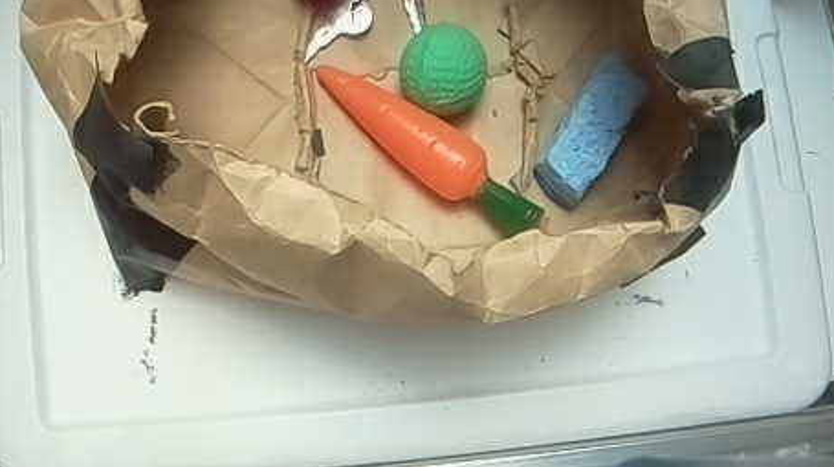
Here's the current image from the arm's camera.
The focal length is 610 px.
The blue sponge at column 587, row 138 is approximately 27 mm in width.
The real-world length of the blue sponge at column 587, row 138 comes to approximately 72 mm.
